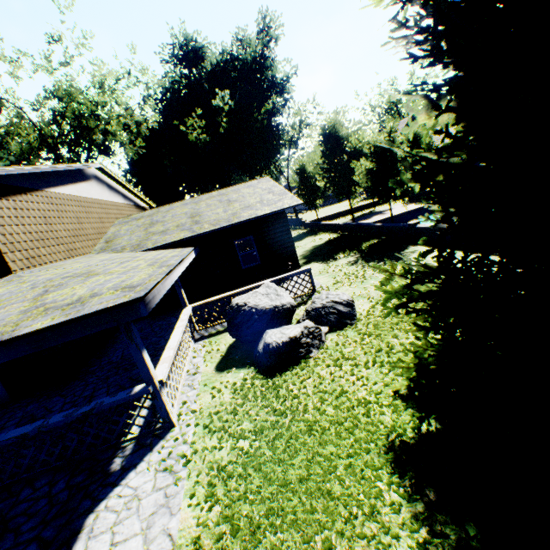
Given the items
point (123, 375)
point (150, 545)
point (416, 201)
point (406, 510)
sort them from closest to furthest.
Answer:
point (406, 510) < point (150, 545) < point (123, 375) < point (416, 201)

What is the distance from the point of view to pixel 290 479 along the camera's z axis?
3939 millimetres

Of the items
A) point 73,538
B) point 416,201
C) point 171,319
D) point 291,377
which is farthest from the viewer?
point 416,201

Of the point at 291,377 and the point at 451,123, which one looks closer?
the point at 451,123

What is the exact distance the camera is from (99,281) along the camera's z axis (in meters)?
6.11

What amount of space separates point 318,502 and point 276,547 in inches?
27.6

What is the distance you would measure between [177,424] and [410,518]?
14.9ft

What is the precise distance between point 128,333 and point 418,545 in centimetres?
519

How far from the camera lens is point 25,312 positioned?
17.0 ft

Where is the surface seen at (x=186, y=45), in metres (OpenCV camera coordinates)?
(-15.57, -40.47, 48.59)

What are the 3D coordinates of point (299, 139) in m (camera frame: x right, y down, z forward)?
(4.41, -24.36, 49.50)

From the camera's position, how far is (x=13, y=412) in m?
8.55

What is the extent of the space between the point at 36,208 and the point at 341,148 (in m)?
19.4

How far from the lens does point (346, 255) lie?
15367mm

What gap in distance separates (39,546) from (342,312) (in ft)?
23.7

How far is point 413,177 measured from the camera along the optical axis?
3.88 m

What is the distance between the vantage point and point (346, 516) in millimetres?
3275

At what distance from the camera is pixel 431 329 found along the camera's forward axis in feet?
13.3

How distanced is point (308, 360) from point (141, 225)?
13.5 m

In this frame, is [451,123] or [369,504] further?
[451,123]

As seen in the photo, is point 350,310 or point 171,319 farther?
point 171,319

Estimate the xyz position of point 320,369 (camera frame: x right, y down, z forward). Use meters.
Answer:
(1.02, 2.15, 6.22)

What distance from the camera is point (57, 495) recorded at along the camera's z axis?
4.91 meters
